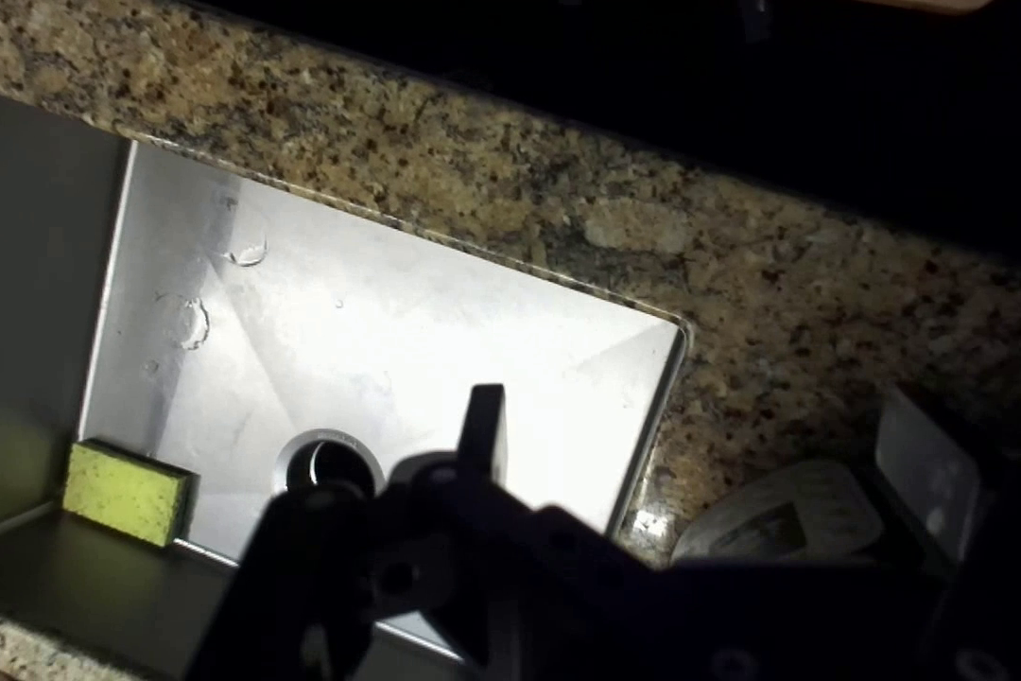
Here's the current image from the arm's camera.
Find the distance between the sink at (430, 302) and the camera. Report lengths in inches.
23.9 inches

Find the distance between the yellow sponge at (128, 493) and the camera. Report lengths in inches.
26.5 inches

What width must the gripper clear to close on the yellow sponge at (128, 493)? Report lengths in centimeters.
7.9 centimeters

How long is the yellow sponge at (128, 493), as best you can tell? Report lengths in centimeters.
12.6 centimeters

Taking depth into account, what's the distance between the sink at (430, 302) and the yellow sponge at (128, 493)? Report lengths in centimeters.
36.1 centimeters

